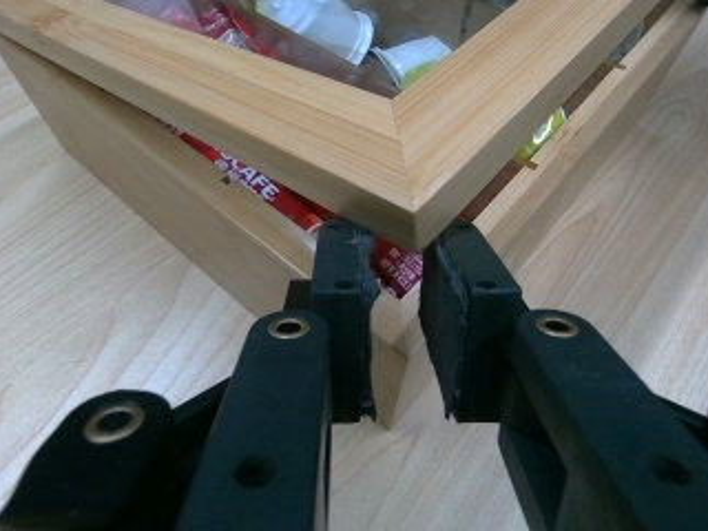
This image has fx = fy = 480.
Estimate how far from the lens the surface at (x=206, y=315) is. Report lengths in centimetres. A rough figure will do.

21 centimetres.

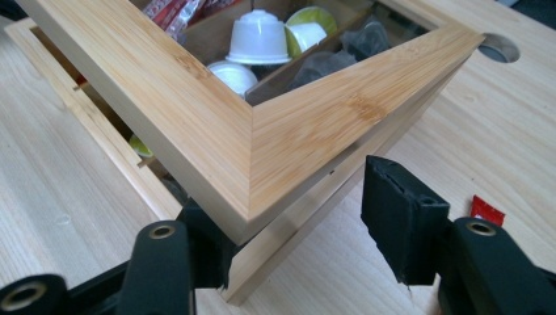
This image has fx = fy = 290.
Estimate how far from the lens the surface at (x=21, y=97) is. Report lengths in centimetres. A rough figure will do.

25 centimetres.

